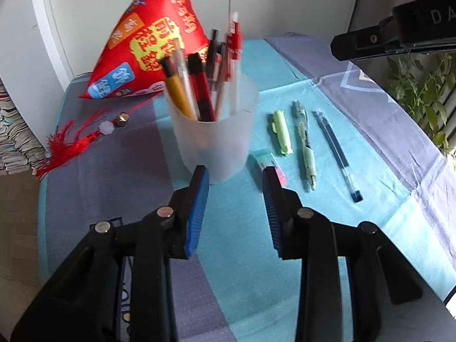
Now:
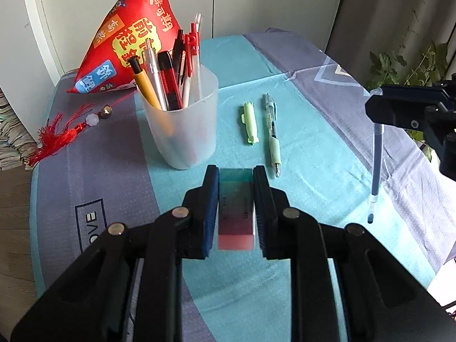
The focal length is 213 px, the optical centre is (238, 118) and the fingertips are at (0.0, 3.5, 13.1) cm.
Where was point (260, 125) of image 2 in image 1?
[293, 135]
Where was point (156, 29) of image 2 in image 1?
[179, 30]
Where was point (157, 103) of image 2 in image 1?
[191, 112]
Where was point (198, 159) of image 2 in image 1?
[229, 173]
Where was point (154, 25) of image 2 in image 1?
[176, 25]
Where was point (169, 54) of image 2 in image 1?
[201, 57]
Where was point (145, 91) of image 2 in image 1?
[176, 96]
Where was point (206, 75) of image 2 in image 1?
[244, 80]
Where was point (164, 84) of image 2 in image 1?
[195, 89]
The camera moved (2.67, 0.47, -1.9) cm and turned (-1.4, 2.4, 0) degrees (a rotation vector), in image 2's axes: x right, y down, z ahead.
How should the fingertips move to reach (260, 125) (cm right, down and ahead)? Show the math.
Same point in image 1: (293, 135)
Lens distortion: small
With the camera's turn undone = (293, 135) rotated by (1.4, -2.4, 0) degrees = (283, 130)
Parallax in x = 283 - 260 = 23 px
Pixels from centre = 283 - 238 = 45 px
Depth = (focal length × move right - pixels from centre × move ahead) / parallax = (213 × 2.67 - 45 × (-1.9)) / 23 = (568.71 - (-85.5)) / 23 = 654.21 / 23 = 28.4 cm
Right of the camera = (x - centre x) × depth / focal length = (260 - 238) × 28.4 / 213 = 2.9 cm
Down from the camera = (y - centre y) × depth / focal length = (125 - 118) × 28.4 / 213 = 0.9 cm
Offset = (right, down, depth) - fingertips = (2.9, 0.9, 28.4) - (0.0, 3.5, 13.1) = (2.9, -2.6, 15.3) cm
Would the fingertips close on that exact spot? no
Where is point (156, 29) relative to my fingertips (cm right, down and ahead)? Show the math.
Same point in image 1: (179, 30)
Lens distortion: too large to triangulate
Depth by eye ≈ 25.0 cm
Right of the camera ≈ -11.0 cm
Down from the camera ≈ -11.9 cm
Offset = (right, down, depth) - fingertips = (-11.0, -11.9, 25.0) - (0.0, 3.5, 13.1) = (-11.0, -15.4, 11.9) cm
Would the fingertips close on that exact spot? no
